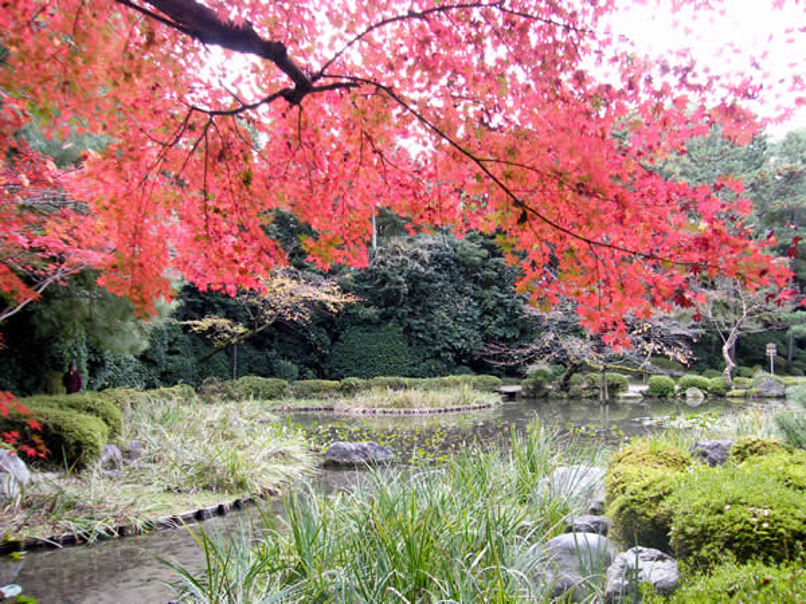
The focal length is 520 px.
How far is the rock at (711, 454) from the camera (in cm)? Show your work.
Endpoints: (691, 453), (730, 453)
Actual size: about 33.2 cm
Size in pixels = 730 - 691 = 39 px
Distance = focal length * actual size / size in pixels = 520 * 33.2 / 39 = 442.7 cm
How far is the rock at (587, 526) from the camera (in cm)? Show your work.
Endpoints: (566, 522), (609, 526)
Actual size: about 26.3 cm
Size in pixels = sqrt((609 - 566)^2 + (526 - 522)^2) = 43 px
Distance = focal length * actual size / size in pixels = 520 * 26.3 / 43 = 318.0 cm
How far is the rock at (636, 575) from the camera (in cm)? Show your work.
Endpoints: (606, 576), (679, 576)
Actual size: about 32.8 cm
Size in pixels = 679 - 606 = 73 px
Distance = focal length * actual size / size in pixels = 520 * 32.8 / 73 = 233.6 cm
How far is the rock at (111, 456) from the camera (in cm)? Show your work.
Endpoints: (111, 443), (111, 469)
Actual size: about 27.0 cm
Size in pixels = 469 - 443 = 26 px
Distance = focal length * actual size / size in pixels = 520 * 27.0 / 26 = 540.0 cm
